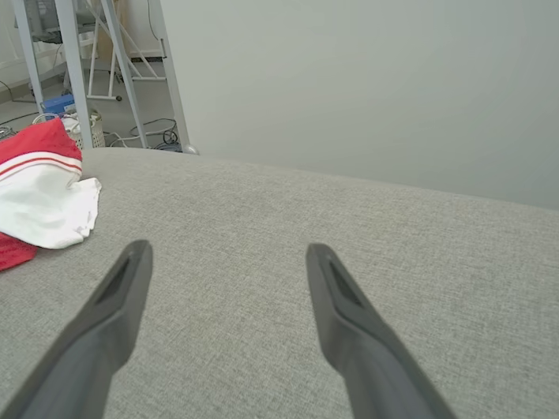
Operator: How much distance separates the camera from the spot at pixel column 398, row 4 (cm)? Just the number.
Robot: 49.4
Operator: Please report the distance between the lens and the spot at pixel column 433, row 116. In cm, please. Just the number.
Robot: 54.1
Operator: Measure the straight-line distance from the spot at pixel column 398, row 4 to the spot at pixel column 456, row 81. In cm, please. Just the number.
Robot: 11.7
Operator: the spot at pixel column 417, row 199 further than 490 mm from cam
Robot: No
